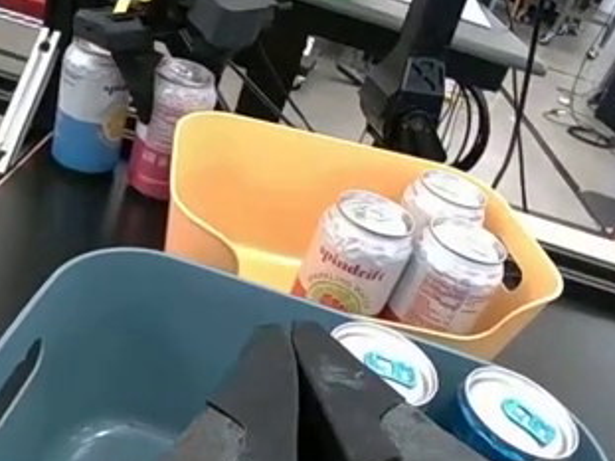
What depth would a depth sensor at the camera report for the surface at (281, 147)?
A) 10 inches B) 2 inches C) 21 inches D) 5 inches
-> C
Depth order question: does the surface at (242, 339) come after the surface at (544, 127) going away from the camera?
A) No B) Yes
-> A
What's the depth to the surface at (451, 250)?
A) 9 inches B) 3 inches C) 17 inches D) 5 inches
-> C
